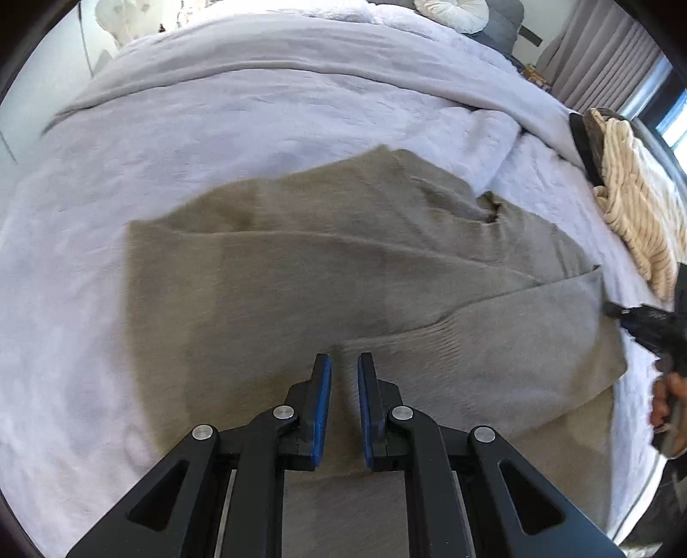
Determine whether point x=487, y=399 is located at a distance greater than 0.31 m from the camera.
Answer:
nope
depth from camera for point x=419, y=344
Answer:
0.149 m
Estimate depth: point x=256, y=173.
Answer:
0.189 m
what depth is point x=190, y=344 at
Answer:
0.119 m
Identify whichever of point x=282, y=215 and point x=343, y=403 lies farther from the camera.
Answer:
point x=282, y=215
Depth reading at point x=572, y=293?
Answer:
0.207 m
